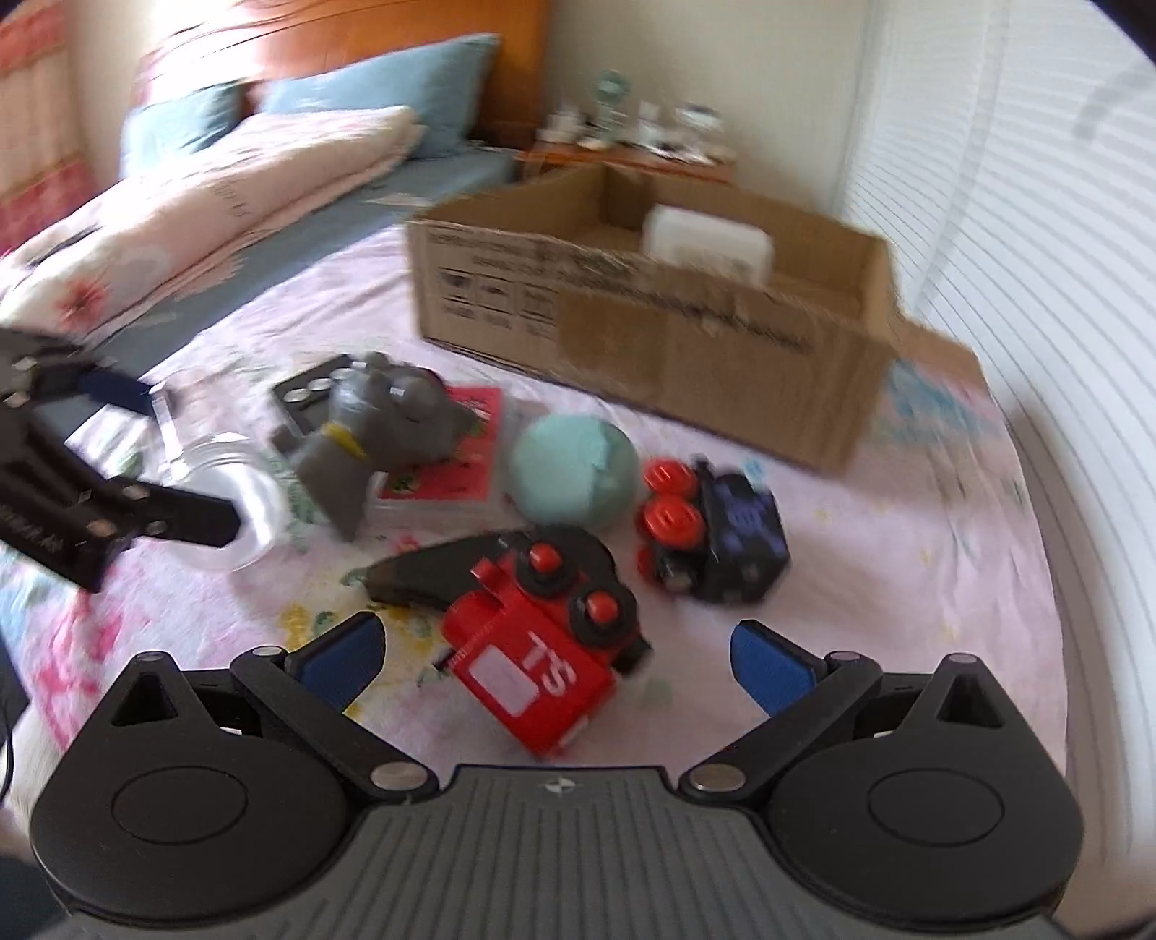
- Judging by the image, how wide do you think the red toy train at (542, 651) is?
[1] 49 mm
[2] 107 mm
[3] 33 mm
[4] 73 mm
- 1
- Depth of the red packet at (462, 449) from the viewer?
[1] 92 mm
[2] 144 mm
[3] 225 mm
[4] 352 mm
- 3
- Which lies at a shorter distance from the camera: the folded quilt at (239, 181) or the red toy train at (542, 651)?
[1] the folded quilt
[2] the red toy train
- 2
